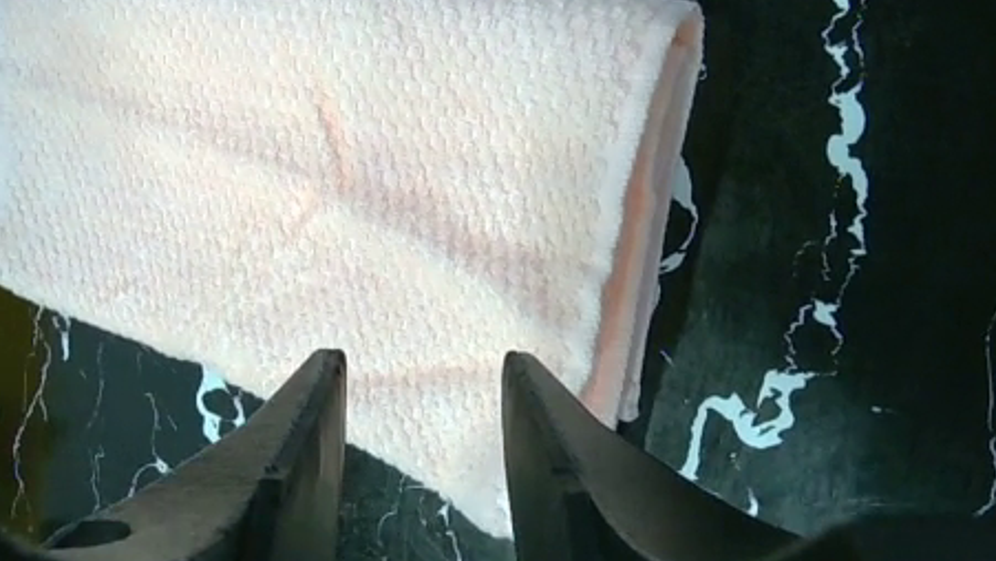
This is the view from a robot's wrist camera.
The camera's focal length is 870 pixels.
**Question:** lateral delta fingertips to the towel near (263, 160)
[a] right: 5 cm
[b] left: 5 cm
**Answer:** b

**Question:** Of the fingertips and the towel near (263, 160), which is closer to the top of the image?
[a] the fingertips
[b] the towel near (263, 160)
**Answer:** b

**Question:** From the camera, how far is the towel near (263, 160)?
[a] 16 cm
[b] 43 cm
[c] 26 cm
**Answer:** c

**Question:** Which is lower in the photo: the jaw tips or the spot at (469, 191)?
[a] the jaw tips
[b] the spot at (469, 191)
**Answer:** a

